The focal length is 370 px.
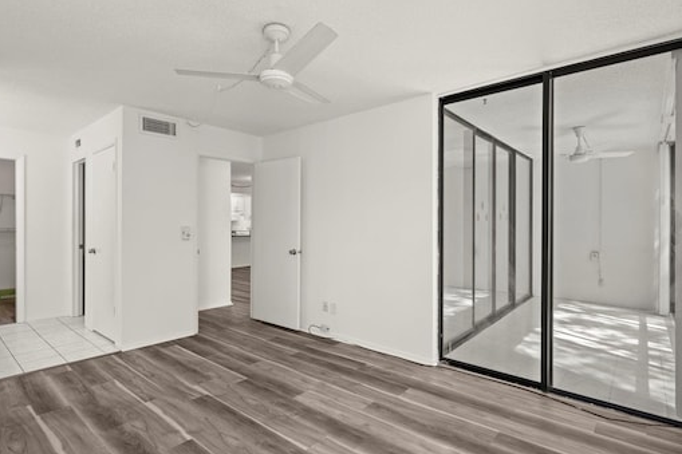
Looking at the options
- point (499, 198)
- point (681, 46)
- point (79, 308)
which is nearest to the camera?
point (681, 46)

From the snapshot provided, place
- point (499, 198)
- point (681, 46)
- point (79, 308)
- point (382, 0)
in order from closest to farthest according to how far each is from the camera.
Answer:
point (382, 0)
point (681, 46)
point (499, 198)
point (79, 308)

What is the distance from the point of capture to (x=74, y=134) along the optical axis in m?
4.92

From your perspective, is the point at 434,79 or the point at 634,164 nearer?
the point at 634,164

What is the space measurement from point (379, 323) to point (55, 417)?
2.76 m

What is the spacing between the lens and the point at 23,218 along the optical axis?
478cm

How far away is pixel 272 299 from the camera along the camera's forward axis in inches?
190

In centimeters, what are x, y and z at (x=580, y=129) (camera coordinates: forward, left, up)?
(288, -181, 74)

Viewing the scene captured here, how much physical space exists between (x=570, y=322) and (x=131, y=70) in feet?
13.1

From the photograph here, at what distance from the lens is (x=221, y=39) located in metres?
2.43

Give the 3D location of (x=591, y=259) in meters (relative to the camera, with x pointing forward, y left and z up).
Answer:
(2.85, -1.87, -0.24)

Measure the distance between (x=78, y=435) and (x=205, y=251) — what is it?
138 inches

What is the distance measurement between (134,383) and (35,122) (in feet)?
11.7

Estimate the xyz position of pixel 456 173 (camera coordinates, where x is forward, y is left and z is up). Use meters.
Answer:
(3.65, -1.11, 0.52)

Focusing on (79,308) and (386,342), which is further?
(79,308)

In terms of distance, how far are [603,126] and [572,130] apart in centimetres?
19

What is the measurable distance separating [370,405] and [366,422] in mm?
244

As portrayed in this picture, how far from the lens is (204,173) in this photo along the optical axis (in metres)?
5.46

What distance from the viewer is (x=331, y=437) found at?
2.27m

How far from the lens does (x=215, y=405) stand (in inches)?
103

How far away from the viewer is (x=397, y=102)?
12.4ft

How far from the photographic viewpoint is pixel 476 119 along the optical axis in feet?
12.0

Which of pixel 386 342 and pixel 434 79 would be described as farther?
pixel 386 342
